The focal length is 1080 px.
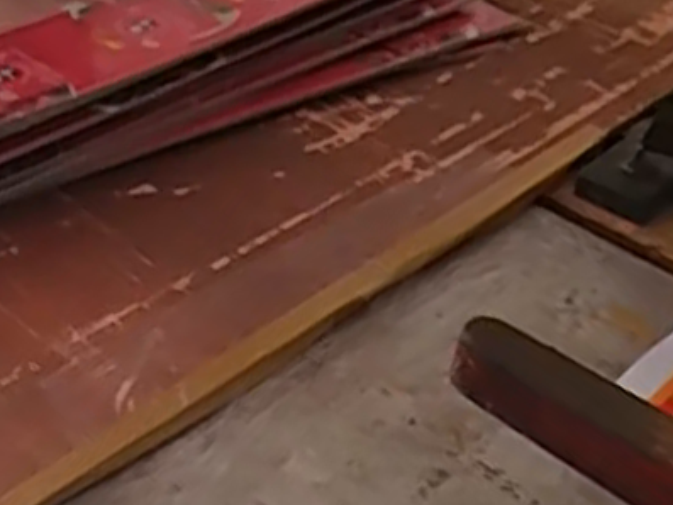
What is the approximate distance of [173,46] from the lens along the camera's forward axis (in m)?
0.70

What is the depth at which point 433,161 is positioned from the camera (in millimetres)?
693

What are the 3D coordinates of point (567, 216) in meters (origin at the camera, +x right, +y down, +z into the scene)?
(0.140, -0.022, 0.674)

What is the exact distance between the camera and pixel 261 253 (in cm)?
61.1

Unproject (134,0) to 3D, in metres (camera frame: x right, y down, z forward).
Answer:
(-0.141, -0.174, 0.751)

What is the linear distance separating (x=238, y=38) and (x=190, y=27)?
33 millimetres

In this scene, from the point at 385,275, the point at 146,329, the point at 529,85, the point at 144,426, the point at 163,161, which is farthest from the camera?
the point at 529,85

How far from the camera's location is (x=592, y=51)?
828mm

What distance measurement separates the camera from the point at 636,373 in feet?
1.86

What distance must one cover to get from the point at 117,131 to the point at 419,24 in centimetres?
27.3

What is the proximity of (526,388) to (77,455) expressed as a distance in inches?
7.97

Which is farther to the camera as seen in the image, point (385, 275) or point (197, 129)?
point (197, 129)

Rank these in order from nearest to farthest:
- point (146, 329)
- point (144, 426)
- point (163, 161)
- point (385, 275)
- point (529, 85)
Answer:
point (144, 426) < point (146, 329) < point (385, 275) < point (163, 161) < point (529, 85)

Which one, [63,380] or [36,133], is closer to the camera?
[63,380]

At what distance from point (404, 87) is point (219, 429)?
0.34m

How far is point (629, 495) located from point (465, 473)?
100 millimetres

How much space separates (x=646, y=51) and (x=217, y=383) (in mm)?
471

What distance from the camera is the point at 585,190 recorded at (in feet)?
2.24

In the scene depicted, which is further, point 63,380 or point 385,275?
point 385,275

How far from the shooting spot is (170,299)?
57.3 cm

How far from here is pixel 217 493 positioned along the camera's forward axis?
1.579 ft

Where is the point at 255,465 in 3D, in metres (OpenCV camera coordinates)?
(-0.038, 0.099, 0.497)

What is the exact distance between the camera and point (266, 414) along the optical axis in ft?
1.72
